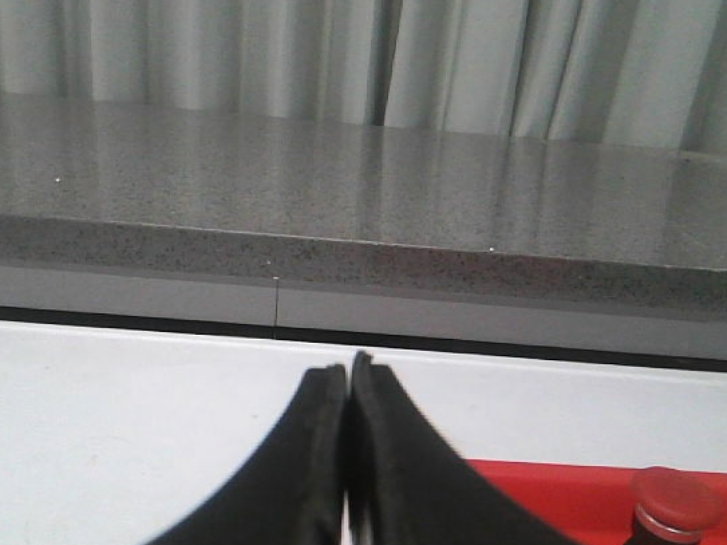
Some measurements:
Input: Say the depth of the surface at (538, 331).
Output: Approximately 58.9cm.
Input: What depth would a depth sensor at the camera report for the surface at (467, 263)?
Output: Approximately 55.0cm.
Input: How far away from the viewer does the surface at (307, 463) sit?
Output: Approximately 8.2cm.
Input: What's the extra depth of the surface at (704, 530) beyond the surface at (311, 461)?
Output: Approximately 21.1cm.
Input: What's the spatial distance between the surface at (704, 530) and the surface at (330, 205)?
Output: Approximately 42.5cm.
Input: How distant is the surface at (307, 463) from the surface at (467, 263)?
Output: Approximately 47.8cm.
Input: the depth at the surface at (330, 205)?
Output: Approximately 63.5cm.
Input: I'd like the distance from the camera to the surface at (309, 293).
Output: Approximately 56.6cm.
